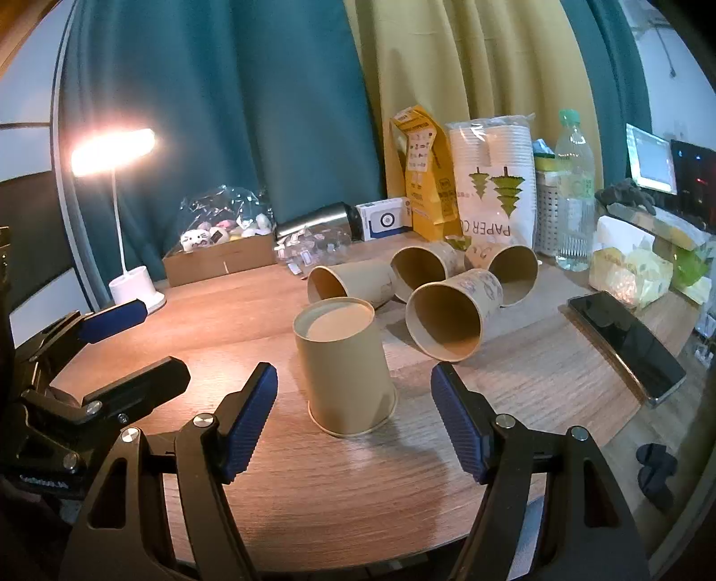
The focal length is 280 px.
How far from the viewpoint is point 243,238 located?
1.671 feet

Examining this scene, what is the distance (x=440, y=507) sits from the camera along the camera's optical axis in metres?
0.116

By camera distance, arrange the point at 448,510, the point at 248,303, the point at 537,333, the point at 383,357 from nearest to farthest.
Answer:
the point at 448,510 < the point at 383,357 < the point at 537,333 < the point at 248,303

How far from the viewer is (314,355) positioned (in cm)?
15.6

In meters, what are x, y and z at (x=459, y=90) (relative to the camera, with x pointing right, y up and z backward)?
(0.251, 0.480, -0.487)

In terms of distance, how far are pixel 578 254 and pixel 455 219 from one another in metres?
0.238

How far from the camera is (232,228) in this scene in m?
0.533

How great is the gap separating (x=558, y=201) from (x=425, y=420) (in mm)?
362

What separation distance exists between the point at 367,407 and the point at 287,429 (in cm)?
6.8

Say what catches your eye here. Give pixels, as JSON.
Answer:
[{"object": "black phone", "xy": [626, 340]}]

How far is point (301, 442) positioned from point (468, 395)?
0.135 m

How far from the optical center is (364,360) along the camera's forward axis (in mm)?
160

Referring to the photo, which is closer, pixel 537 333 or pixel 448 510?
pixel 448 510

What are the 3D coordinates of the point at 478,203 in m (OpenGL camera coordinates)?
(0.196, 0.142, -0.386)

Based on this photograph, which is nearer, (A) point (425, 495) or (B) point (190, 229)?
(A) point (425, 495)

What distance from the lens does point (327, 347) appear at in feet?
0.496

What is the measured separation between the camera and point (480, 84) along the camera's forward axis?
47.4 cm

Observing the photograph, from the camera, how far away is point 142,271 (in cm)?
41.8
